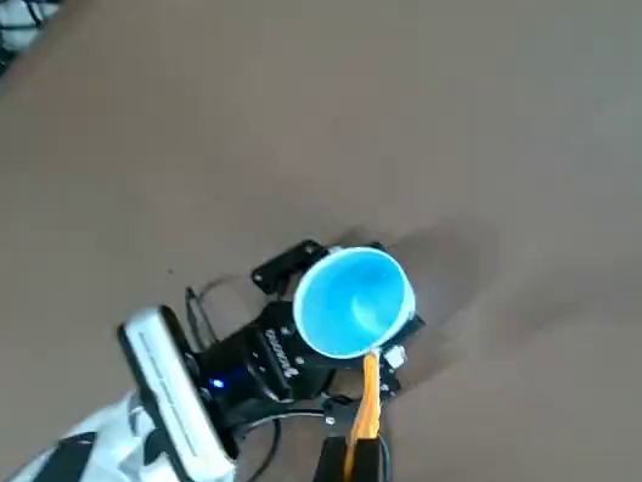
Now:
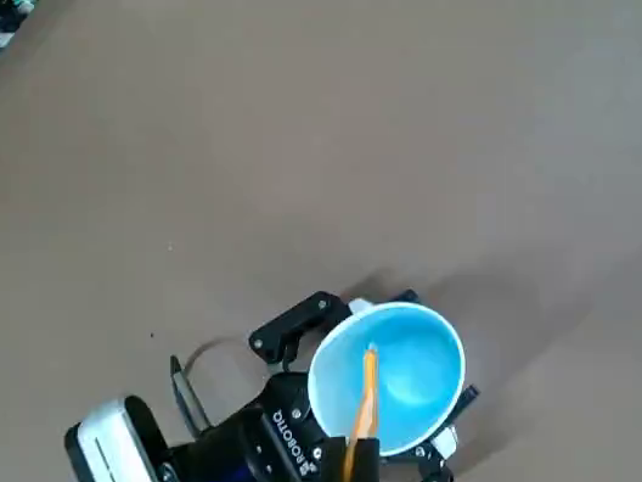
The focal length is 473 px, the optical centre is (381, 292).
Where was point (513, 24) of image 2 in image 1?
[474, 32]
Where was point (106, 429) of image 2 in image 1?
[146, 326]
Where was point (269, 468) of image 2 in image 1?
[262, 368]
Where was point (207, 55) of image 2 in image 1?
[224, 36]
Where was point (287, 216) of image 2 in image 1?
[285, 177]
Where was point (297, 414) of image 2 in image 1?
[285, 331]
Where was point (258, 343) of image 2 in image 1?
[259, 277]
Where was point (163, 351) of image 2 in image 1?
[178, 282]
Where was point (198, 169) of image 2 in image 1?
[214, 133]
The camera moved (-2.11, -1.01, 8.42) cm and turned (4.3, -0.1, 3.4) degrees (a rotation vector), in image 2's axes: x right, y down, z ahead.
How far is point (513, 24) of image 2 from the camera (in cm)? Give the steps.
Match in image 1: (474, 32)
Lens distortion: small
Without the rotation = (474, 32) rotated by (-4.3, 0.1, -3.4) degrees = (457, 72)
Parallax in x = 457 - 513 = -56 px
Pixels from centre = 457 - 381 = 76 px
Depth = (focal length · move right - pixels from centre · move ahead) / parallax = (473 · (-2.11) - 76 · 8.42) / (-56) = (-998.03 - 639.92) / (-56) = -1637.95 / (-56) = 29.2 cm
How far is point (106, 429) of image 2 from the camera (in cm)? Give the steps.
Match in image 1: (146, 326)
Lens distortion: small
Without the rotation = (146, 326) rotated by (-4.3, 0.1, -3.4) degrees = (148, 376)
Parallax in y = 376 - 429 = -53 px
Pixels from centre = 376 - 292 = 84 px
Depth = (focal length · move down - pixels from centre · move ahead) / parallax = (473 · (-1.01) - 84 · 8.42) / (-53) = (-477.73 - 707.28) / (-53) = -1185.01 / (-53) = 22.4 cm
